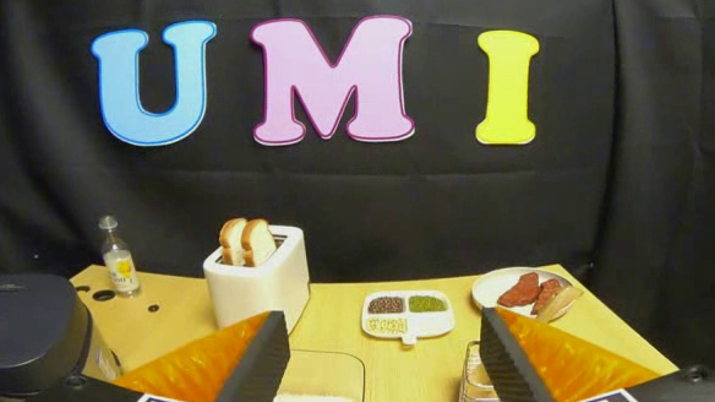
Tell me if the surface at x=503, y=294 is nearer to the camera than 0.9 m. Yes
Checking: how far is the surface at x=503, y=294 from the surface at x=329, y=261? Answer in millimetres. 409 mm
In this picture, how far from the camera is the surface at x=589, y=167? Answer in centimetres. 94.1 cm
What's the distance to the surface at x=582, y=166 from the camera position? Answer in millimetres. 937 mm
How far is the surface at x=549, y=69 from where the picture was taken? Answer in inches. 33.9 in
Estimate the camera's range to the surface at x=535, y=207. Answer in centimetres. 94.8 cm
